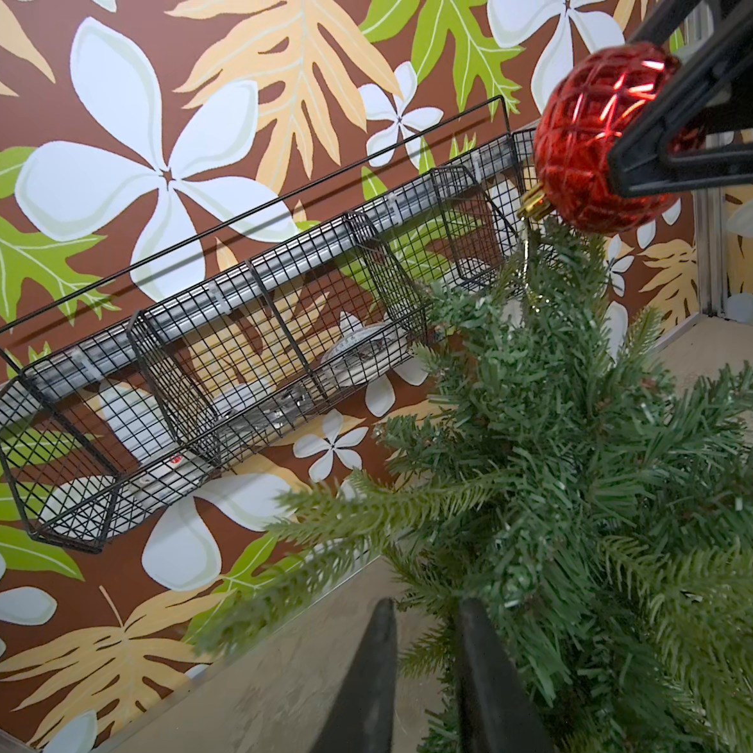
If you had to nudge the red bauble near x=606, y=92 out of the gripper's reach, which direction, right or left, in the camera frame would you nudge it?
1) left
2) right
2
In 'the red bauble near x=606, y=92 is ___ the camera than the tree near x=602, y=503', which phrase, farther from or closer to, would make the sentence wrong?
1) closer to
2) farther from
2
If the gripper moves left in the camera's view, relative to the red bauble near x=606, y=92 is it heading toward it or away from it?
1) toward it
2) away from it
2
If the photo is trimmed a little at a time from the top, which of the red bauble near x=606, y=92 or the tree near x=602, y=503 gets cut off first?
1) the red bauble
2) the tree
1
